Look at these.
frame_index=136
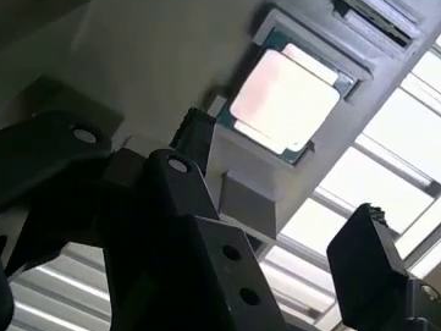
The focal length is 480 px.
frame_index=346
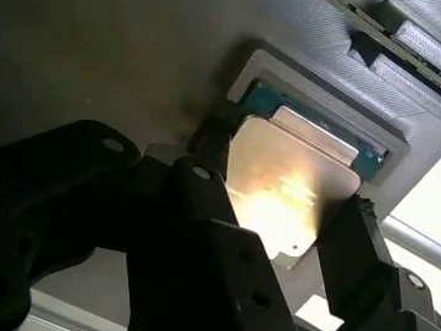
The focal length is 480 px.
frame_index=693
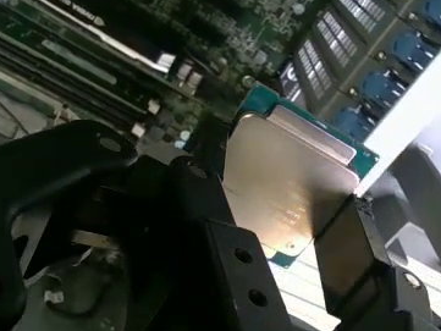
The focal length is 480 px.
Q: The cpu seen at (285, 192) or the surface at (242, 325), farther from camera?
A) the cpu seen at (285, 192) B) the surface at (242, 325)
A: A)
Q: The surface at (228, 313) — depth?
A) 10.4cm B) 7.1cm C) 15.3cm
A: B)
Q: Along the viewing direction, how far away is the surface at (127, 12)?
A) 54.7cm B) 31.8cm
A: B)
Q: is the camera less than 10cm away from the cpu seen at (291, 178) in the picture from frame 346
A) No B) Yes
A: A)
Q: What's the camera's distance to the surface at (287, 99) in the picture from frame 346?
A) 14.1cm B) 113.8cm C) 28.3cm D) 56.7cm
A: A)
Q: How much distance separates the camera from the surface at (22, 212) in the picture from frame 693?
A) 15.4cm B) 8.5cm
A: B)
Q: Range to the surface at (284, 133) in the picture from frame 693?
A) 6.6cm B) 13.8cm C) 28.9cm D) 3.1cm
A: B)
